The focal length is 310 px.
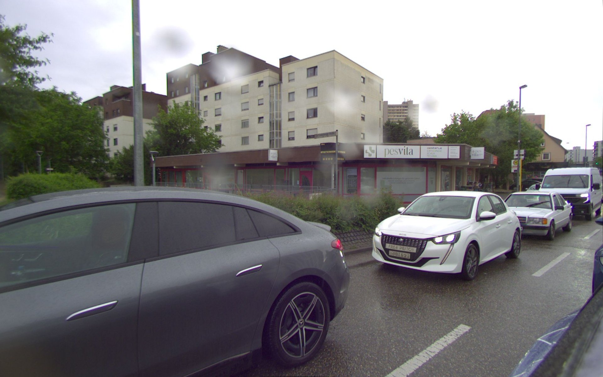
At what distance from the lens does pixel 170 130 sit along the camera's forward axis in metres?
38.1

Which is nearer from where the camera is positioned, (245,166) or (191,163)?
(245,166)

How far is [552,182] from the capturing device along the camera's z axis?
15651 millimetres

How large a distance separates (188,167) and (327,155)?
23.4 m

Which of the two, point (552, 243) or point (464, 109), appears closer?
point (552, 243)

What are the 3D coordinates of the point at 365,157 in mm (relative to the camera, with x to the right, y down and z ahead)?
(4404, -1702, 20308)

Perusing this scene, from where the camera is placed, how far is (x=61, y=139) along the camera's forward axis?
36329 millimetres

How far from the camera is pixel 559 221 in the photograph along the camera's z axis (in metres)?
9.40

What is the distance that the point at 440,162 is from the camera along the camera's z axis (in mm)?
23707

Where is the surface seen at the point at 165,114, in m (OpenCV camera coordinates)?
(-16.13, -8.33, 38.27)

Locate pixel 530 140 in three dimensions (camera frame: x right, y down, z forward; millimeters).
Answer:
(29985, -5468, 40078)

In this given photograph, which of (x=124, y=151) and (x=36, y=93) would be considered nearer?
(x=36, y=93)

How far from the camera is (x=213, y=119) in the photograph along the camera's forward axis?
5629 cm

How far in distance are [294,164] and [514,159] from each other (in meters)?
22.4

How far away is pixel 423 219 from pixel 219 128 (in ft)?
175

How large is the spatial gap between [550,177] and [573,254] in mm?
12112

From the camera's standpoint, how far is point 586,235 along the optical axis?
31.6 ft

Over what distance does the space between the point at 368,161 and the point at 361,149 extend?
1.60 meters

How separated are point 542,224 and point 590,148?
56579 millimetres

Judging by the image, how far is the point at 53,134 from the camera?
34.3 m

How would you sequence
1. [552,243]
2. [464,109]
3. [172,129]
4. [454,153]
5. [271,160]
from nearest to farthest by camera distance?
[552,243], [454,153], [271,160], [172,129], [464,109]

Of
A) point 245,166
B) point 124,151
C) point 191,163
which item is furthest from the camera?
point 124,151

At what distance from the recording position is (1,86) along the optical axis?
5.71m
